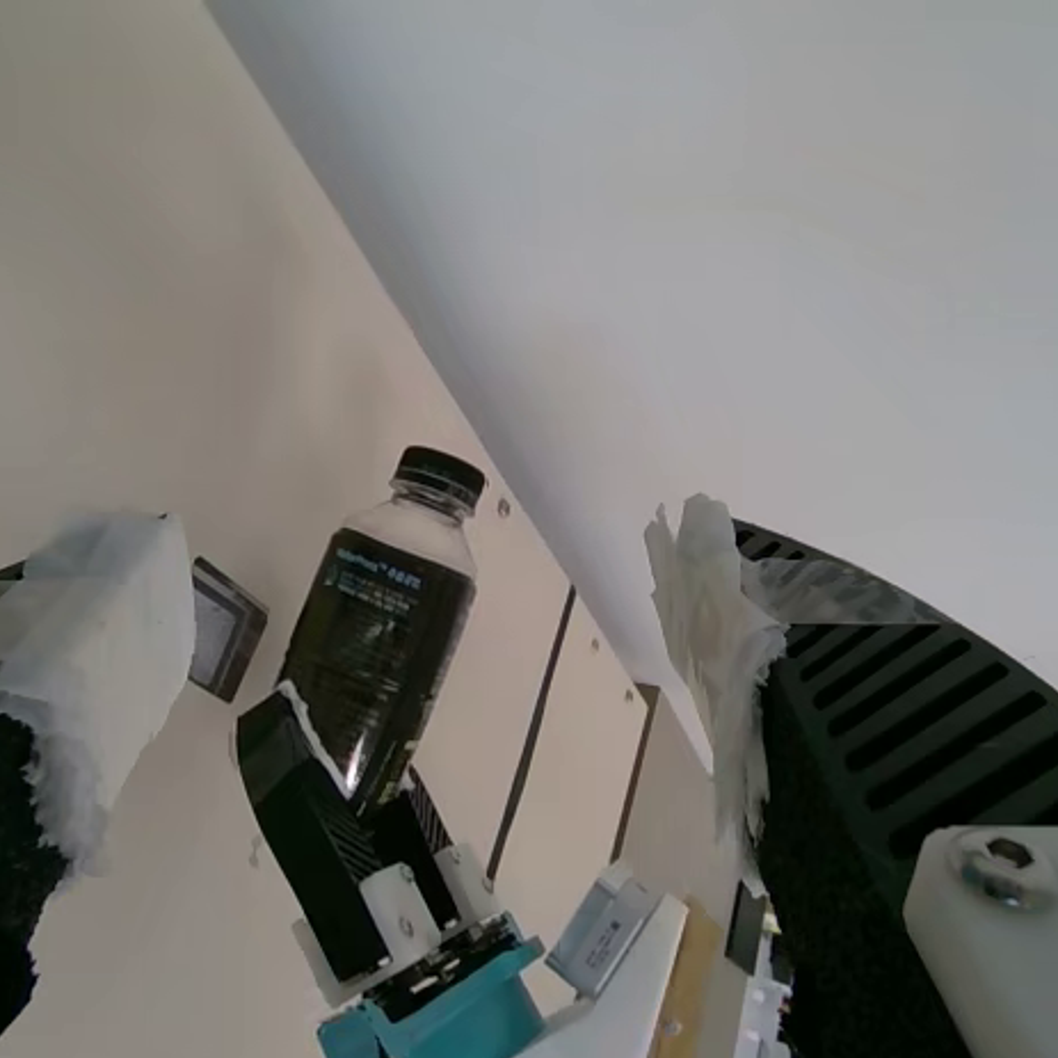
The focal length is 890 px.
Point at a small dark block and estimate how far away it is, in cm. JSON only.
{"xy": [222, 631], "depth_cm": 44.0}
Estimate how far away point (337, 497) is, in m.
0.512
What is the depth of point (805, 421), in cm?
57.6
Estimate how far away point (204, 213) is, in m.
0.403
